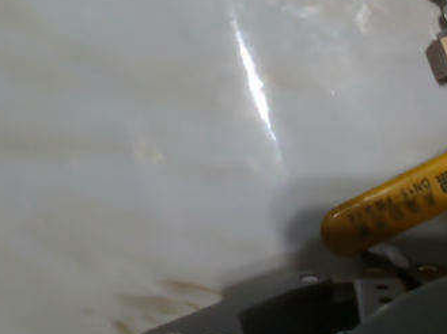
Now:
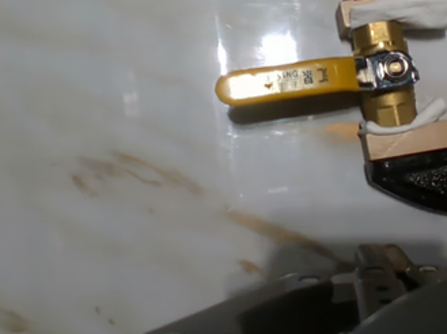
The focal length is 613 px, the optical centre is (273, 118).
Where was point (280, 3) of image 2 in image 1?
[345, 47]
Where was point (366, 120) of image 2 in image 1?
out of view
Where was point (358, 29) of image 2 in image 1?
out of view
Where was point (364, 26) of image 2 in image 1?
out of view
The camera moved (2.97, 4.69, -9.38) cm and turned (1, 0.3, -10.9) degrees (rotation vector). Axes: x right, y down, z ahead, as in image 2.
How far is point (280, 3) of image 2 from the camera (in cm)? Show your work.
In image 1: (345, 47)
Lens distortion: small
Without the rotation = (345, 47) rotated by (-1, -0.3, 10.9) degrees = (353, 72)
Shift in x = 353 - 280 = 73 px
Pixels from centre = 353 - 273 = 80 px
Depth = (focal length * move right - pixels from centre * move ahead) / shift = (613 * 2.97 - 80 * (-9.38)) / 73 = (1820.61 - (-750.4)) / 73 = 2571.01 / 73 = 35.2 cm
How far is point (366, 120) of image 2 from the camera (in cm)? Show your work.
In image 1: out of view, so can't triangulate
Depth by eye: about 33.1 cm
